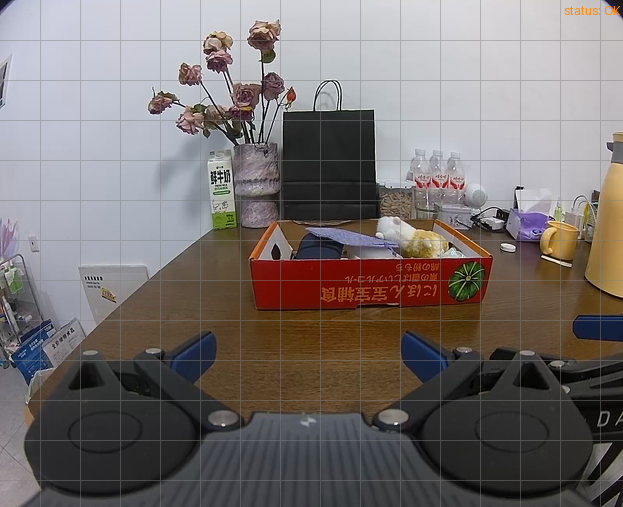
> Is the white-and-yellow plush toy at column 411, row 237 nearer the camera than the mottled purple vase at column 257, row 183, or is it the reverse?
The white-and-yellow plush toy
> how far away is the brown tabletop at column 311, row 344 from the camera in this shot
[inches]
12.3 inches
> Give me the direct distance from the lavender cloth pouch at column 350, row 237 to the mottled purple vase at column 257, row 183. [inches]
15.8 inches
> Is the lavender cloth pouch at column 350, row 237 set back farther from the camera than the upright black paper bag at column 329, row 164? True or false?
False
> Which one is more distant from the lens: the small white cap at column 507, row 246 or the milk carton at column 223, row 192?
The milk carton
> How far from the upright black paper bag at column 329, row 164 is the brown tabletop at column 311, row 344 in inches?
22.4 inches
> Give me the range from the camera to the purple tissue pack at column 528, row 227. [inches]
25.1 inches
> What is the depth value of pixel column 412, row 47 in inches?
27.6 inches
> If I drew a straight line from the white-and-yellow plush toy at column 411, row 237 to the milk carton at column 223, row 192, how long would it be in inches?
22.1 inches
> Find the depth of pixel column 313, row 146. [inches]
29.4 inches
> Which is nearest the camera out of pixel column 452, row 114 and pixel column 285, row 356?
Pixel column 285, row 356
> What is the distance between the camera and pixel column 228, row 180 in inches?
31.5 inches
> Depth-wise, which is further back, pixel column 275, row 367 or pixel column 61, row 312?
Pixel column 61, row 312
